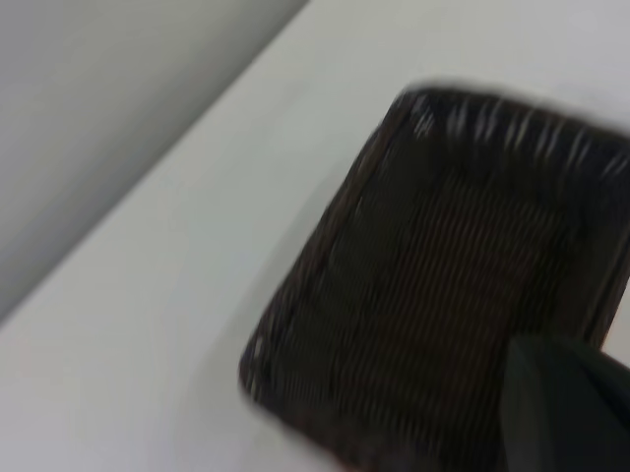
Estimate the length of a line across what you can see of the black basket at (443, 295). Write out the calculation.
True size ≈ 21.2 cm
Edges: (328, 205), (539, 331)
Size in pixels = √((539 - 328)² + (331 - 205)²) = 246 px
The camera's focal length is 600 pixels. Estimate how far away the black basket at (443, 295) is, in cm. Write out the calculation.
Distance from the camera = focal length × true size / size in pixels = 600 × 21.2 / 246 = 51.7 cm
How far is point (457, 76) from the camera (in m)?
0.685
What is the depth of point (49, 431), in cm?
61.0
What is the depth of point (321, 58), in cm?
74.0
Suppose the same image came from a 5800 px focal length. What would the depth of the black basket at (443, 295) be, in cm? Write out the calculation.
Distance from the camera = focal length × true size / size in pixels = 5800 × 21.2 / 246 = 499.8 cm
